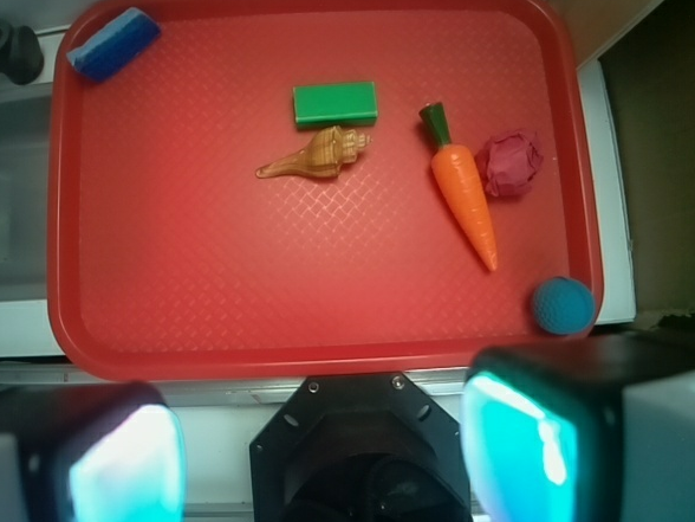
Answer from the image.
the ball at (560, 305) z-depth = 301 mm.
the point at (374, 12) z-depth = 339 mm.
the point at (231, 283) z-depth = 310 mm.
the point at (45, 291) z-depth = 307 mm.
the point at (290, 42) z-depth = 331 mm.
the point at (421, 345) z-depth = 310 mm.
